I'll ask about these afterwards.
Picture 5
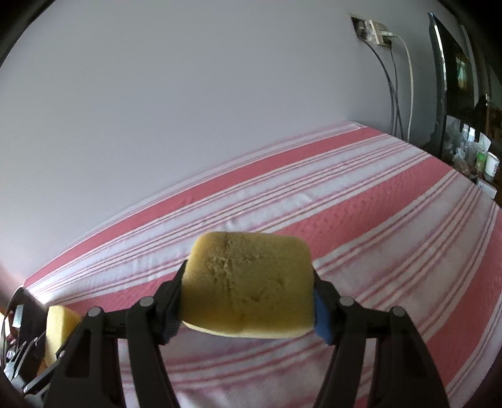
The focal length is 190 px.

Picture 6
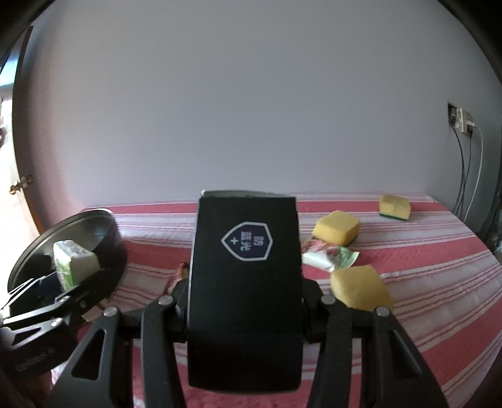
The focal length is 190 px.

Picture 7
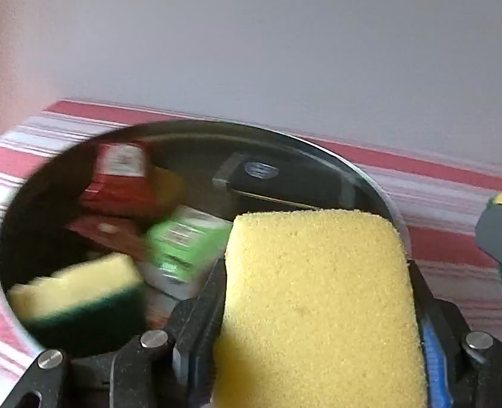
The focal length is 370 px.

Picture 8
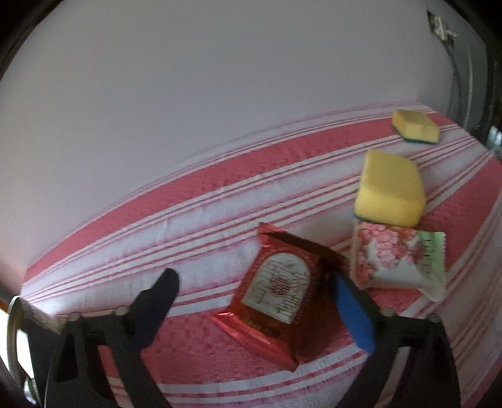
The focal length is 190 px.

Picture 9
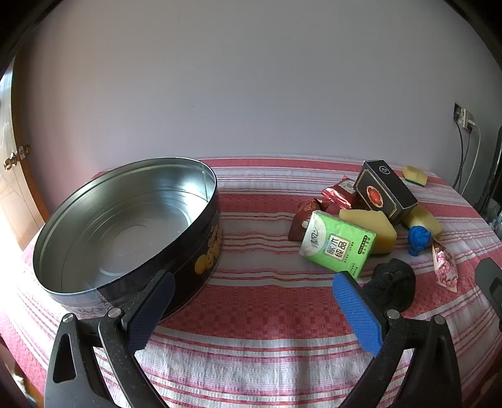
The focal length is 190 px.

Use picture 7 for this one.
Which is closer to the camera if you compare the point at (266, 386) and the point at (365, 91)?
the point at (266, 386)
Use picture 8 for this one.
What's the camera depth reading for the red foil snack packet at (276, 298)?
approx. 0.088 m
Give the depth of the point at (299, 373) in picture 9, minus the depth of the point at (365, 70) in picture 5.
-0.230 m
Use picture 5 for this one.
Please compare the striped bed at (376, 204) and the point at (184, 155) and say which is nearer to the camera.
the striped bed at (376, 204)
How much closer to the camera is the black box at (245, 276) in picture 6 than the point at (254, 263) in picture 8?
0.027 m
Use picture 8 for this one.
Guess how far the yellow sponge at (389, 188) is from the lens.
approx. 0.106 m
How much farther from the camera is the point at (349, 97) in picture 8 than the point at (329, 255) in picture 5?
0.075 m
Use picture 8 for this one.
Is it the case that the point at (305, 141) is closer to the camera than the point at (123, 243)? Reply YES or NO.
NO
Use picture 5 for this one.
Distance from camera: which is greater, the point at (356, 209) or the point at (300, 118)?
the point at (300, 118)
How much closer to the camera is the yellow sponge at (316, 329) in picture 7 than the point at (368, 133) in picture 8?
0.119 m
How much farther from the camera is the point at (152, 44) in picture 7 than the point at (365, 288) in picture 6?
0.359 m
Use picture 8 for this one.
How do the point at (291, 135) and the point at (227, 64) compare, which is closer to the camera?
the point at (227, 64)
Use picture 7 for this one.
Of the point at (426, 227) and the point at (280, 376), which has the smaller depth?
the point at (280, 376)
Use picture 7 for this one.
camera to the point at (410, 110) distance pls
approx. 0.524 m
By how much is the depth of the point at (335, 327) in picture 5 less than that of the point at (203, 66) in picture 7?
0.461 m
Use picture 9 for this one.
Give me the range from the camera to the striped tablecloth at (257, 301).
approx. 0.168 m
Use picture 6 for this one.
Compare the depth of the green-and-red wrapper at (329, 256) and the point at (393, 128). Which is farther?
the point at (393, 128)
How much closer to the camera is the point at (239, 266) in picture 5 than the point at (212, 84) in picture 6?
0.249 m
